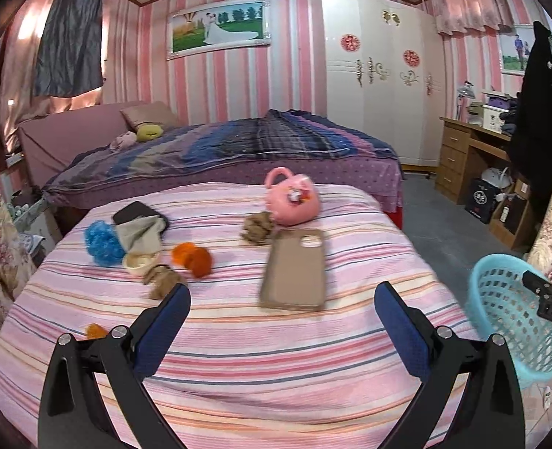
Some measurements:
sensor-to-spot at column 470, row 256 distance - 37.3 inches.
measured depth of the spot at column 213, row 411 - 5.2 inches.
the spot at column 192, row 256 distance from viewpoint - 10.8 inches.
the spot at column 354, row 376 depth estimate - 6.1 inches.
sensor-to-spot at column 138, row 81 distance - 85.2 inches.
